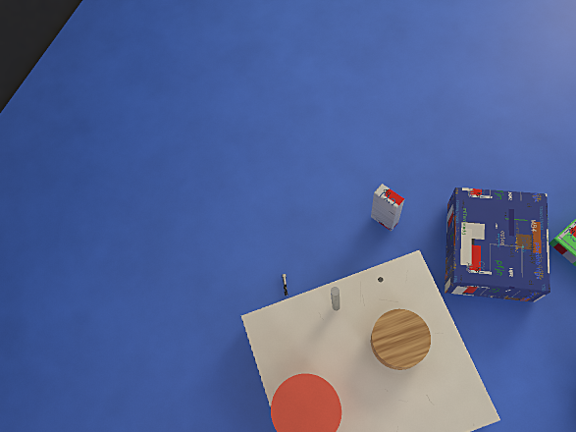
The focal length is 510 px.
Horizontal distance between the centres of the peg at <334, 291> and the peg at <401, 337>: 0.053m
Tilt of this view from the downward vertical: 23°
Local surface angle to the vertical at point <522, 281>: 90°
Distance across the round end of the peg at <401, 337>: 0.041m
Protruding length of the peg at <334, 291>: 0.052m
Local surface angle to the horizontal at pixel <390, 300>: 0°
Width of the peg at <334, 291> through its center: 0.006m
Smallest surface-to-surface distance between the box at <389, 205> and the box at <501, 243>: 0.041m
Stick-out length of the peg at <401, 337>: 0.021m
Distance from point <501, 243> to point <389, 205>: 0.091m
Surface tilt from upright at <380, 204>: 0°
